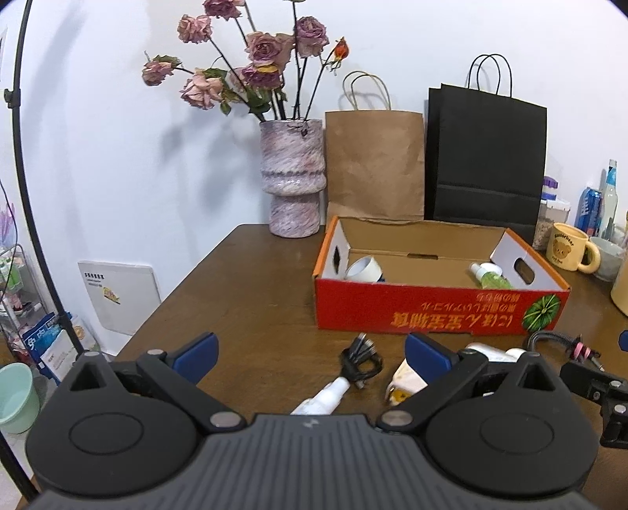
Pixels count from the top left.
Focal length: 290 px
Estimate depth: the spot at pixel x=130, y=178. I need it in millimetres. I'd estimate 728 mm.
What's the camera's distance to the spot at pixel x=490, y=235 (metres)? The camera is 0.472 m from the spot at pixel x=490, y=235.
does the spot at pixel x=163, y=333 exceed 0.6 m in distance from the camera no
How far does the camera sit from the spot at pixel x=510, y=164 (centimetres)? The depth is 46.9 cm.
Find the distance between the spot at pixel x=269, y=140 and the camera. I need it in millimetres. Maybe 524 mm.
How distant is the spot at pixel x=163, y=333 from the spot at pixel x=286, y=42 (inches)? 18.4 in or so.
